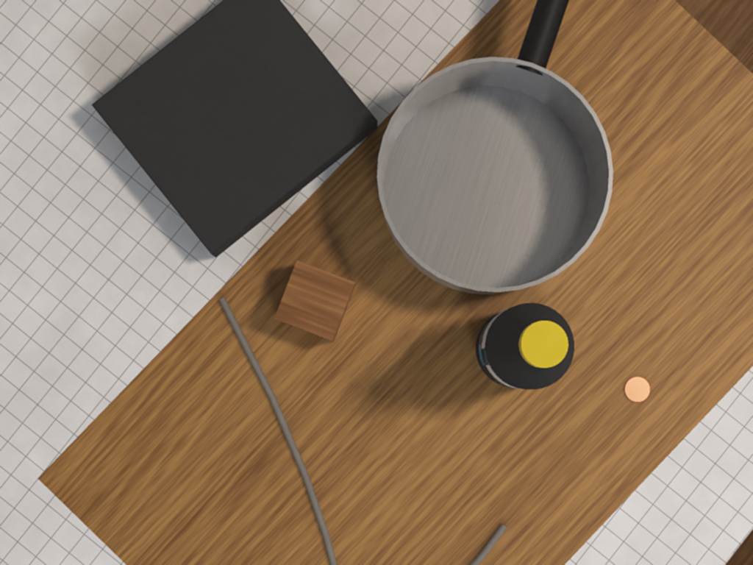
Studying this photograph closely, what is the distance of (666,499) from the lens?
51.25 inches

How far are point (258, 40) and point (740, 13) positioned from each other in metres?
0.955

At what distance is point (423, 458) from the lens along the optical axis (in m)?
1.303

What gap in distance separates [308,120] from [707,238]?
322 mm

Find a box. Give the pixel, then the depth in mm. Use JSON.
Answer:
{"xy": [235, 118], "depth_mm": 1273}

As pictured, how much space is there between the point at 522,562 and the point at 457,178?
0.299m

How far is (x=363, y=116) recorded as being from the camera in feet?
4.177

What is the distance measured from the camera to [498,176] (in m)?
1.310

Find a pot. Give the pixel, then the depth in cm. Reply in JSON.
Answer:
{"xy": [496, 169], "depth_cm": 131.0}

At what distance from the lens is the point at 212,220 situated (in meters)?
1.269

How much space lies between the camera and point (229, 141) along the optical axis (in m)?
1.272

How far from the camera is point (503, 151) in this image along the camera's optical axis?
4.301ft

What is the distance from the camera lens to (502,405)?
4.281 ft

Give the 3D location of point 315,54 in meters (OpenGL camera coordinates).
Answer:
(-0.046, 0.171, -1.275)

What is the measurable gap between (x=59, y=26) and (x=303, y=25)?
0.190m

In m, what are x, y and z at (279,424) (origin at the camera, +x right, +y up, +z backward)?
(-0.075, -0.109, -1.304)
